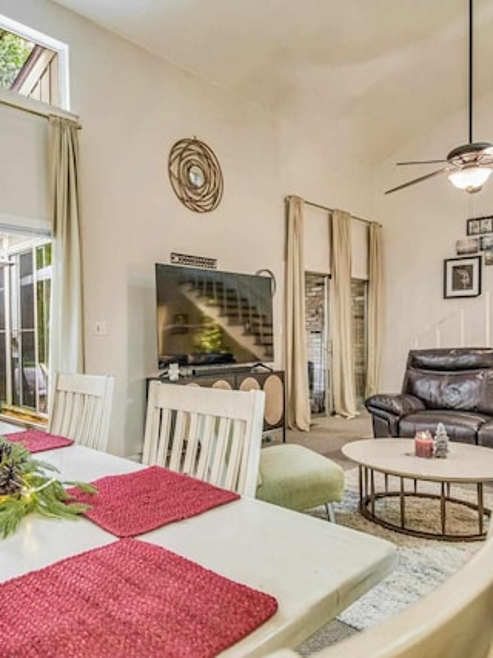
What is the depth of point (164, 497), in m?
1.15
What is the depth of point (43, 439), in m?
1.73
